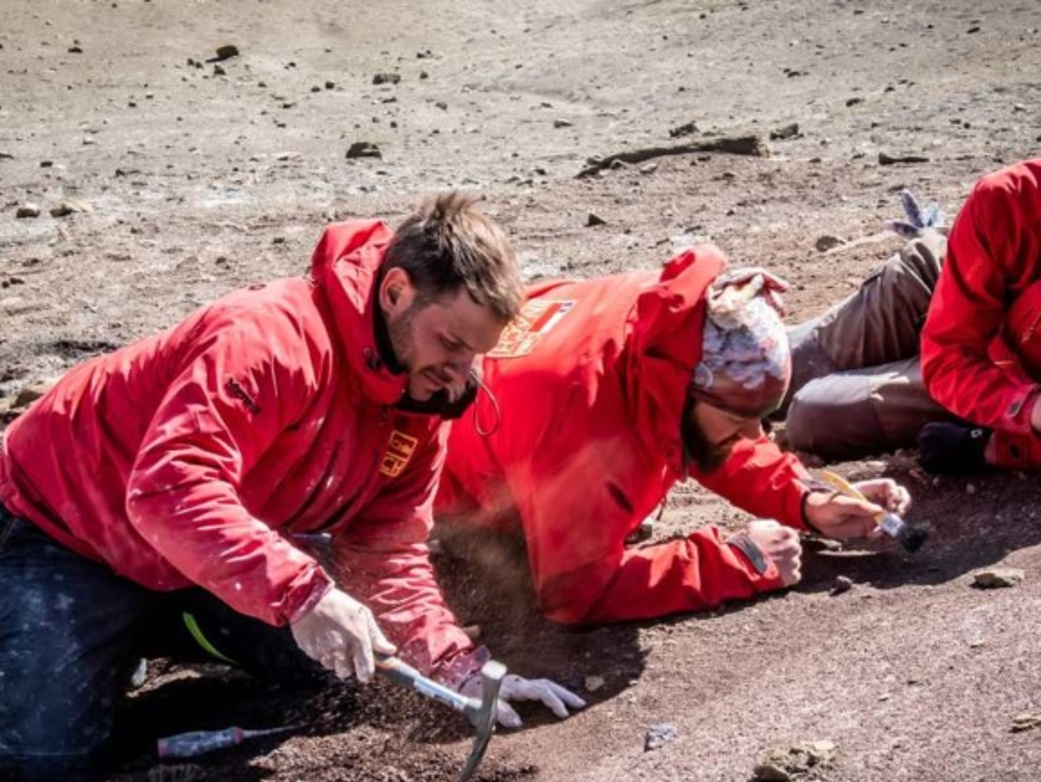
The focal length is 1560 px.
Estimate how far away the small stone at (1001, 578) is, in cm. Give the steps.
Edge pixels: (972, 581), (1024, 577)
Actual span ~ 12.9 cm
Span in the image = sqrt((1024 - 972)**2 + (581 - 577)**2) = 52 px
Distance from the camera = focal length * actual span / span in the image = 1560 * 12.9 / 52 = 387.0 cm
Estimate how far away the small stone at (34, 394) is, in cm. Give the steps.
Edge pixels: (13, 408), (51, 380)
Actual span ~ 17.6 cm
Span in the image = sqrt((51 - 13)**2 + (408 - 380)**2) = 47 px
Distance from the camera = focal length * actual span / span in the image = 1560 * 17.6 / 47 = 584.2 cm
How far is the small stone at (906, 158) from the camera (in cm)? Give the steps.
Edge pixels: (877, 158), (929, 161)
Actual span ~ 27.1 cm
Span in the image = sqrt((929 - 877)**2 + (161 - 158)**2) = 52 px
Distance from the camera = focal length * actual span / span in the image = 1560 * 27.1 / 52 = 813.0 cm
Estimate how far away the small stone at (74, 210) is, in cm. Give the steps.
Edge pixels: (49, 213), (92, 205)
Actual span ~ 23.6 cm
Span in the image = sqrt((92 - 49)**2 + (213 - 205)**2) = 44 px
Distance from the camera = focal length * actual span / span in the image = 1560 * 23.6 / 44 = 836.7 cm
